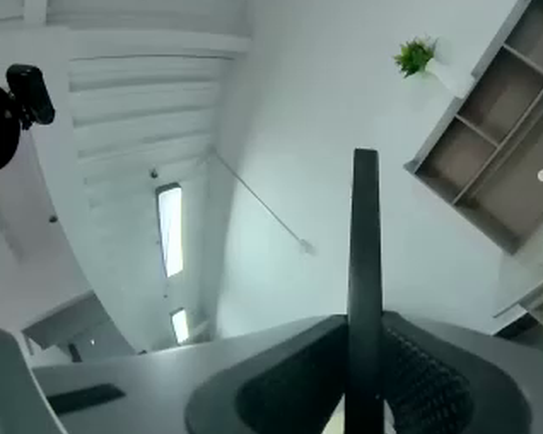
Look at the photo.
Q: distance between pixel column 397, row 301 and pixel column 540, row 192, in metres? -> 1.059 metres
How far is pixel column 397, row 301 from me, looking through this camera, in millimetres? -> Depth: 1443 millimetres.
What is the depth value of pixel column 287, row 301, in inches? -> Maybe 96.7 inches.
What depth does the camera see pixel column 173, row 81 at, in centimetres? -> 180.2 centimetres.
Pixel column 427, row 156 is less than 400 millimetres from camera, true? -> No.
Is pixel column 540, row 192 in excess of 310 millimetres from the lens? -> Yes.
